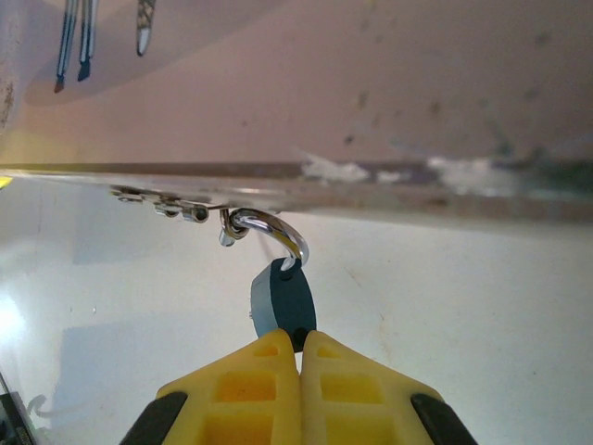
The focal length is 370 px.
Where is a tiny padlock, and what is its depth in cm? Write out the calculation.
Location: (283, 305)
Opposite edges: (251, 305), (313, 305)
Apparent span = 313 - 251 = 62 px
Real span ~ 1.8 cm
Depth = focal length * real span / apparent span = 370 * 1.8 / 62 = 10.7 cm
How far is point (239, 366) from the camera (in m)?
0.07
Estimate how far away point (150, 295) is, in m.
0.22
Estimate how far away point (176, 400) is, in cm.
6.3
